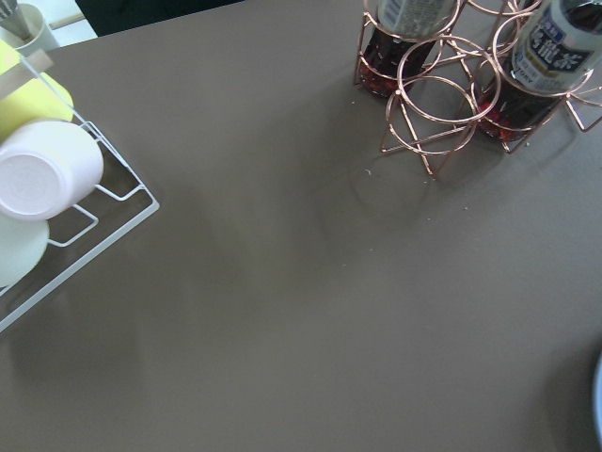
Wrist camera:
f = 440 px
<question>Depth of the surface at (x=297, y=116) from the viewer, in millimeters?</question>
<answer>Approx. 488mm</answer>
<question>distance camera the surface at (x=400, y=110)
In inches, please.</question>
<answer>Approx. 19.2in</answer>
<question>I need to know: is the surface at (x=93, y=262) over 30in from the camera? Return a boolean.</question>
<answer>False</answer>
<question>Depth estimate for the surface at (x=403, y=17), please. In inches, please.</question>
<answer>Approx. 15.1in</answer>
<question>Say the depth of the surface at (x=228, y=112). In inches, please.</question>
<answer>Approx. 19.4in</answer>
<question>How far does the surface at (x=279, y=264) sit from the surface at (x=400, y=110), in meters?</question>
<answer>Approx. 0.218m</answer>
